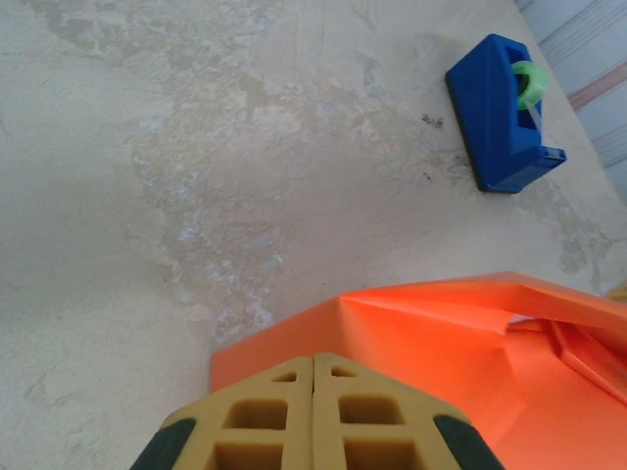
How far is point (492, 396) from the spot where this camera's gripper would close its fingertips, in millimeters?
71

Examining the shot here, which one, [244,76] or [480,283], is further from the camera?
[244,76]

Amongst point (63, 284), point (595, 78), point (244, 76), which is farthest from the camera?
point (595, 78)

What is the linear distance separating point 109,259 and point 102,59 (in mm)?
144

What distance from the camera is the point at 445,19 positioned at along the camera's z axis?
1.602 feet

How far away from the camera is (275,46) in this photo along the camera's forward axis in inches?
13.32

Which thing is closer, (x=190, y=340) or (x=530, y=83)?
(x=190, y=340)

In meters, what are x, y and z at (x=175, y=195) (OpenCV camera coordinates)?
(-0.089, -0.025, 0.253)

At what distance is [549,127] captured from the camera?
51.4 cm

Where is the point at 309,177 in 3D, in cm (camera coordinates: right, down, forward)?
(0.0, -4.4, 30.6)

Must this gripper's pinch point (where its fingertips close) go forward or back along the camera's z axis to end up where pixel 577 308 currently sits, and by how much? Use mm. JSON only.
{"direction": "forward", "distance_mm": 30}

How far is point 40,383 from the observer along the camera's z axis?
0.189 metres

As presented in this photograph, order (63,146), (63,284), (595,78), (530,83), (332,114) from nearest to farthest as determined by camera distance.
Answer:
(63,284), (63,146), (332,114), (530,83), (595,78)

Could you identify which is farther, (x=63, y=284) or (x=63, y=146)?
(x=63, y=146)

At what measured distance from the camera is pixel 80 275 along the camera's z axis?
21.2cm

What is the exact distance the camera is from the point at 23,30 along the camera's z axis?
244 millimetres

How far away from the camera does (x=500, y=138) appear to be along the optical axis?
1.241ft

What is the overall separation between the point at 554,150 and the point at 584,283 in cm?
17.1

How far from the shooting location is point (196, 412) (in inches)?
2.60

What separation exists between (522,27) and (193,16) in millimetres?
527

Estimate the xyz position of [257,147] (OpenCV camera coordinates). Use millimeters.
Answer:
(-40, -65, 294)

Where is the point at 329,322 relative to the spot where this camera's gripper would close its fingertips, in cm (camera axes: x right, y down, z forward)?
(0.5, -0.7, 2.3)

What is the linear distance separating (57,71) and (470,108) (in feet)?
1.229

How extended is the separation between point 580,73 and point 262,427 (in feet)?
2.517

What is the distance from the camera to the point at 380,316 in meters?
0.115

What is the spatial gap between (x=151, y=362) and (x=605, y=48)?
0.751 m

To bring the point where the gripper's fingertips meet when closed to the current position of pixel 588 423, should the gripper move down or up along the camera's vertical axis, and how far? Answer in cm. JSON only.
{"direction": "down", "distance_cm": 3.7}
